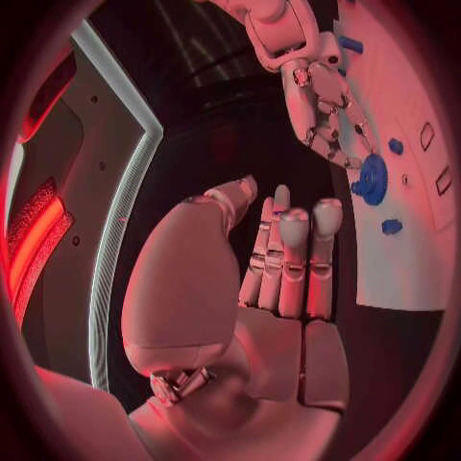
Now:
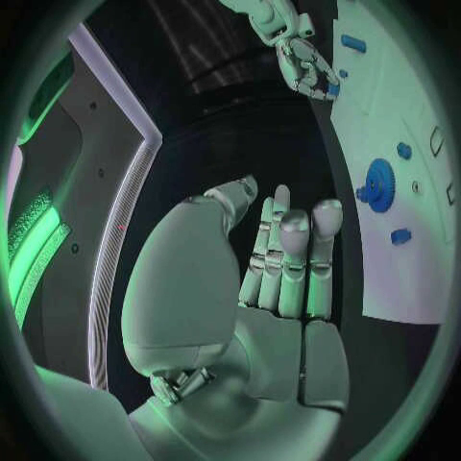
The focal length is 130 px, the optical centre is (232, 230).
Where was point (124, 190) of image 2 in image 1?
[125, 183]
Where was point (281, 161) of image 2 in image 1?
[281, 157]
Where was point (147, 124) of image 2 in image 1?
[148, 116]
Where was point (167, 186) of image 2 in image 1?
[168, 179]
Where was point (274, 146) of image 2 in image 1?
[274, 142]
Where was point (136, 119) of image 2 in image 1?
[137, 112]
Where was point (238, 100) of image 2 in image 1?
[240, 95]
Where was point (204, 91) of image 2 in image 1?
[205, 85]
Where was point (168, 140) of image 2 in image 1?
[169, 133]
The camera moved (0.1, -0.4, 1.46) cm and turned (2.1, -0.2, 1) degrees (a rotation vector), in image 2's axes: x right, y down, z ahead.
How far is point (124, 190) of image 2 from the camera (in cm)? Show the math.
Match in image 1: (125, 183)
Lens distortion: too large to triangulate
Estimated depth ≈ 102.6 cm
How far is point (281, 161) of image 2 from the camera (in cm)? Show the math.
Match in image 1: (281, 157)
Lens distortion: too large to triangulate
Estimated depth ≈ 68.9 cm
